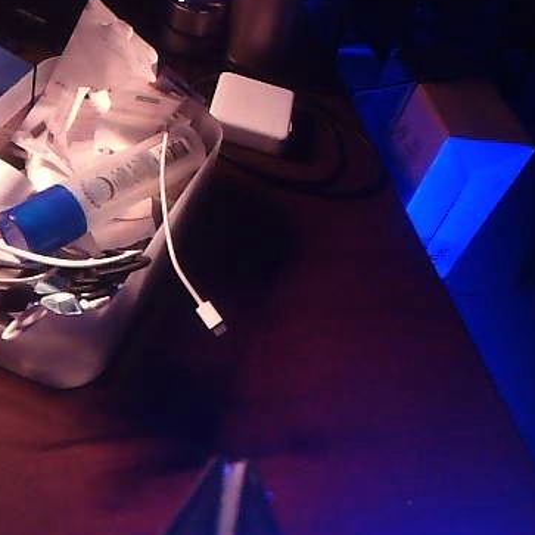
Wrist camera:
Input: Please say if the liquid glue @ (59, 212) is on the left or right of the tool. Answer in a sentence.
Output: In this image, the liquid glue @ (59, 212) sits on the gripper's left.
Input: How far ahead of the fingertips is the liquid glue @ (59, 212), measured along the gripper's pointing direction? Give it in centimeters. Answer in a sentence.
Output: Only counting the approach direction, the liquid glue @ (59, 212) is forward of the fingertip plane by 29.2 cm.
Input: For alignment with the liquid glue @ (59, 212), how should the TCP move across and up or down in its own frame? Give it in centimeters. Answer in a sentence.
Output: In gripper coordinates, pointing the fingers straight at the liquid glue @ (59, 212) calls for a shift of 14.0 cm to the left and 12.5 cm down.
